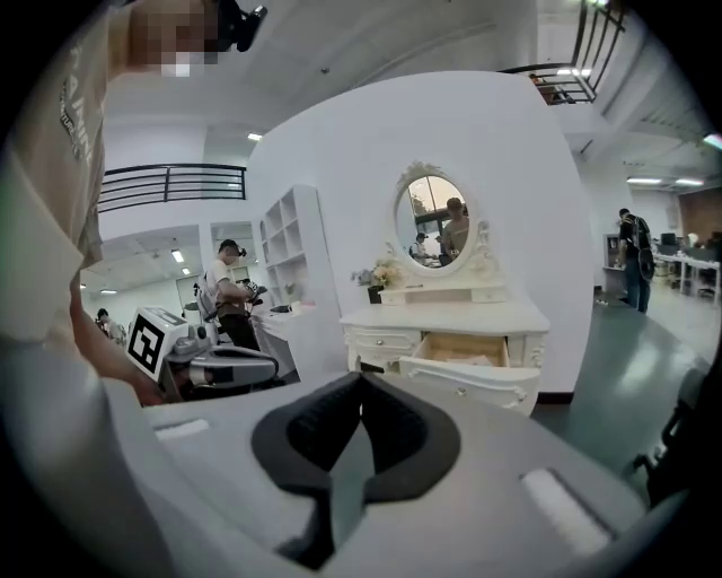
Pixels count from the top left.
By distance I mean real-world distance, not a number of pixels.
From pixel (382, 230) to pixel (345, 307) it is 2.7 feet.
From pixel (502, 169) to pixel (473, 255) it is 1.7 feet.
From pixel (328, 295) to pixel (500, 273) it is 4.6 feet.
